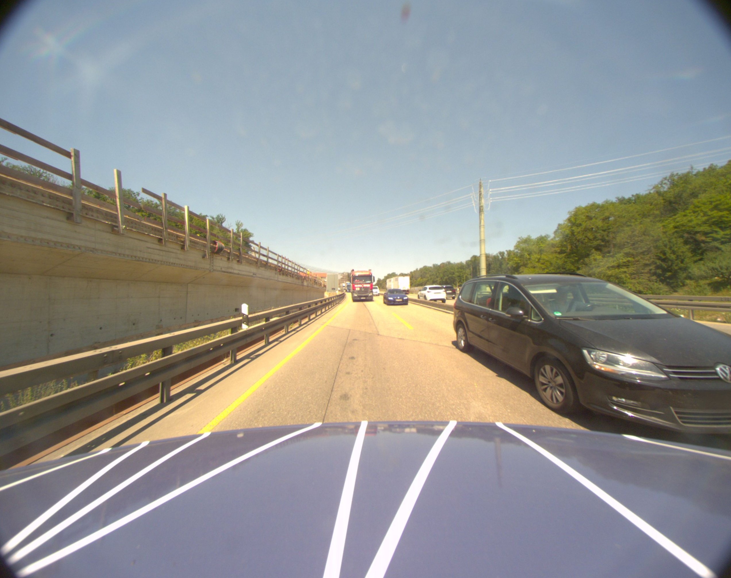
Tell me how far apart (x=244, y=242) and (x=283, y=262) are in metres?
7.60

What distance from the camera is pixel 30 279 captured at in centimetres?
604

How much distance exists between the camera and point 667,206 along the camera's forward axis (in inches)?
2242

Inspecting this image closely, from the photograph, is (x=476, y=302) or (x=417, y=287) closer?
(x=476, y=302)

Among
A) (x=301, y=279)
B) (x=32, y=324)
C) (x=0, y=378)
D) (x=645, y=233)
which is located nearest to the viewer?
(x=0, y=378)

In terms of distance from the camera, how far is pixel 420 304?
2215cm

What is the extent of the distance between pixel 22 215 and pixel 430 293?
21621 millimetres

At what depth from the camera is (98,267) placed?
22.6 ft

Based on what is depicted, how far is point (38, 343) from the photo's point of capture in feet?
20.5

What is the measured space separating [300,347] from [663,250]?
68.2m

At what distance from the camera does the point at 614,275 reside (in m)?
48.0

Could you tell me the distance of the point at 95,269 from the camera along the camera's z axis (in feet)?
22.8

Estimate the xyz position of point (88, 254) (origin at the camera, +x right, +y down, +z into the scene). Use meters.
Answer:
(-6.83, -0.83, 6.43)

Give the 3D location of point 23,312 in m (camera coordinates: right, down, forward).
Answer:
(-7.84, 0.53, 5.97)

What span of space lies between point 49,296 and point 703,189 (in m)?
92.4

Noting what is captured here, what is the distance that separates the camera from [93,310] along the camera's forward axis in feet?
24.7

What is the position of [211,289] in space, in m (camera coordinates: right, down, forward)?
(-8.02, 0.05, 13.60)

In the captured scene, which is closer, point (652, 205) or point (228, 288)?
point (228, 288)

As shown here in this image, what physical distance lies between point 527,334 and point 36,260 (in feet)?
31.5

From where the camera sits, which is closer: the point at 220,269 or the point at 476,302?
the point at 476,302

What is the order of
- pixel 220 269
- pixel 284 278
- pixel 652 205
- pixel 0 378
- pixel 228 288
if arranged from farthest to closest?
1. pixel 652 205
2. pixel 284 278
3. pixel 228 288
4. pixel 220 269
5. pixel 0 378

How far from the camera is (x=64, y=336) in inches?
267

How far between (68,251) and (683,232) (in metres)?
82.2
